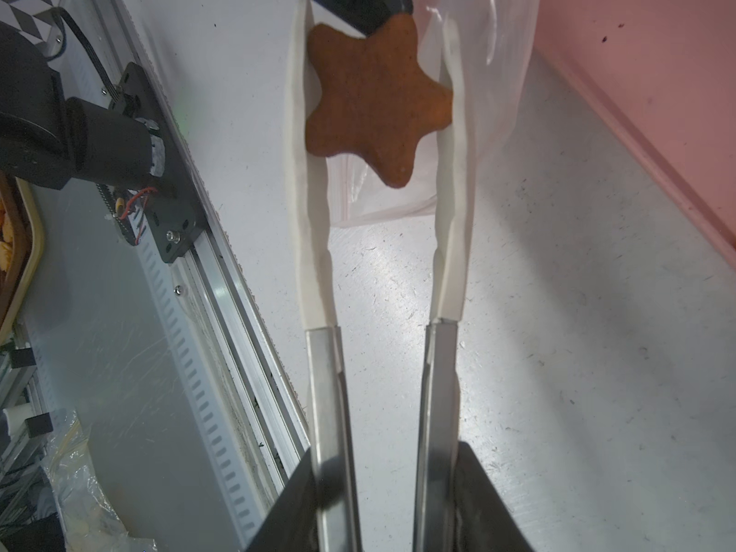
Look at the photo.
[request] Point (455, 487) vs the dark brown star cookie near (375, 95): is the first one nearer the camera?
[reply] Yes
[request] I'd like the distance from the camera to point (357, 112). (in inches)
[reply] 3.7 in or so.
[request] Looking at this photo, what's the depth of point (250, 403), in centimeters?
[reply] Roughly 25.3 cm.
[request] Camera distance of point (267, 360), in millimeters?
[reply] 245 mm.
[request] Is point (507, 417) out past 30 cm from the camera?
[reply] No
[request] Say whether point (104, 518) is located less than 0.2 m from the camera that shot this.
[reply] No
